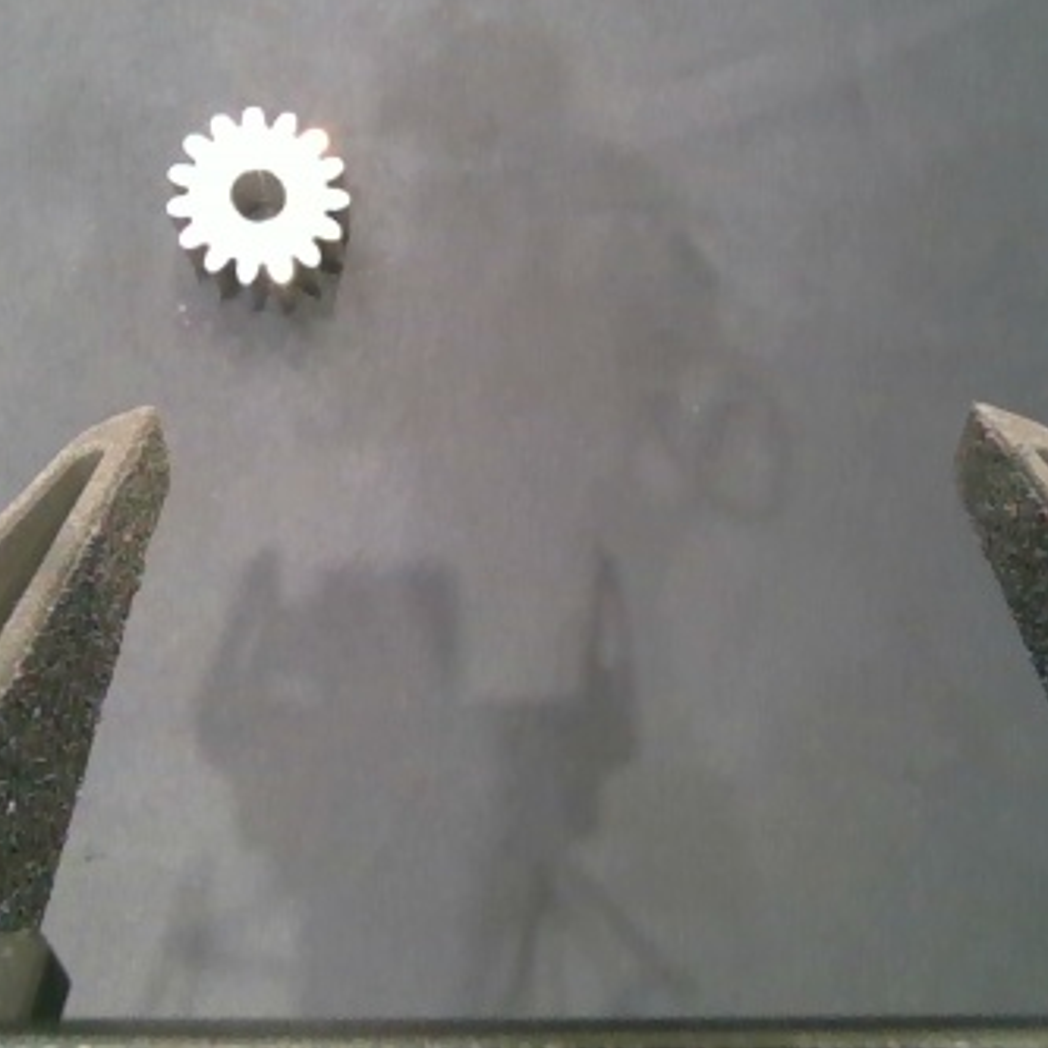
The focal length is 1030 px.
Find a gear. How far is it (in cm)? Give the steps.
Position in the image: (259, 202)
Opposite edges: (242, 289), (272, 124)
Size in pixels = sqrt((272 - 242)^2 + (289 - 124)^2) = 168 px
Actual size: about 4.7 cm
Distance from the camera = focal length * actual size / size in pixels = 1030 * 4.7 / 168 = 28.8 cm
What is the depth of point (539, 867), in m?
0.315
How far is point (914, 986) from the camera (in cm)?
32.6
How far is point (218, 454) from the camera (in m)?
0.311
